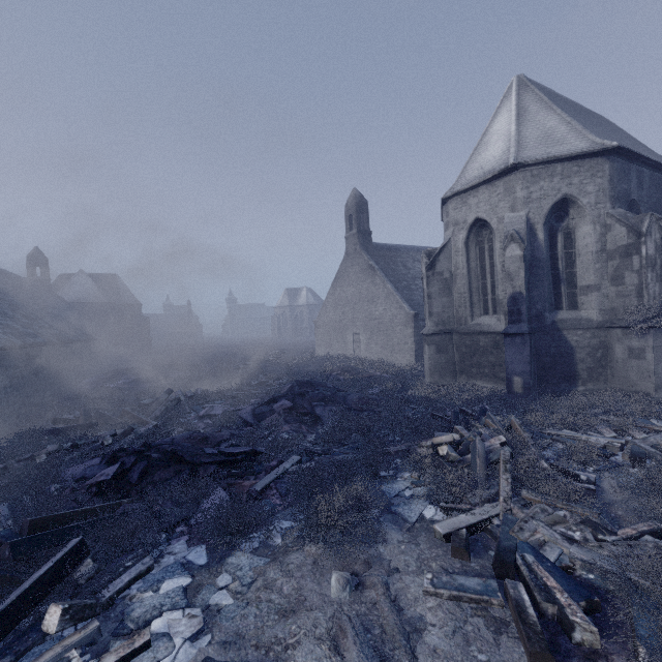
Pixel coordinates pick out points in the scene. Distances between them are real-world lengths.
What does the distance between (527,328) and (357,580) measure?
28.4ft

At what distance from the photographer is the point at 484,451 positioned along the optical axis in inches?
234

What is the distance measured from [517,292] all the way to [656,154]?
12.2 meters

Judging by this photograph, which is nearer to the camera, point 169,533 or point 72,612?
point 72,612

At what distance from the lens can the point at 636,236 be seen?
30.5 ft

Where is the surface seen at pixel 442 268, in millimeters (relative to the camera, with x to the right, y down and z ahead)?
(4349, -2447, 12945)

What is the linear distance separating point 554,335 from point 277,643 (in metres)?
11.0

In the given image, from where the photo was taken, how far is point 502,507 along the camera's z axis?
463cm

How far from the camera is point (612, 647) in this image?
9.42 feet

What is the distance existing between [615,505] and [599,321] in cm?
782

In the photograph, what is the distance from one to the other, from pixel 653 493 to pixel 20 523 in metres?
9.05

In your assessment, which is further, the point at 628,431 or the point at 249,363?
the point at 249,363

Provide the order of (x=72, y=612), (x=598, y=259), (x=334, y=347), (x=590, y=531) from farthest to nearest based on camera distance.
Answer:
(x=334, y=347) > (x=598, y=259) > (x=590, y=531) > (x=72, y=612)

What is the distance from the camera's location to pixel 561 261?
10891 millimetres

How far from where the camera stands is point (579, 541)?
12.9 ft

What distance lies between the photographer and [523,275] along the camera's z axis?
32.3 feet

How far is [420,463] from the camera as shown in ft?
20.3

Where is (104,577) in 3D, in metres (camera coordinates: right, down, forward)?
(-2.64, 2.88, 3.87)

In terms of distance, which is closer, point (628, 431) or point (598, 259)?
point (628, 431)

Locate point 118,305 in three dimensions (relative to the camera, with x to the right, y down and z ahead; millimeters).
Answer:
(-30564, -3644, 47594)

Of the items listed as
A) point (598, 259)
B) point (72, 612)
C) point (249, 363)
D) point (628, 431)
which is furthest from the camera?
point (249, 363)

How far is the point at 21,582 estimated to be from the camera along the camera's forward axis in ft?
11.6

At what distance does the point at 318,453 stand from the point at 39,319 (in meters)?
19.8
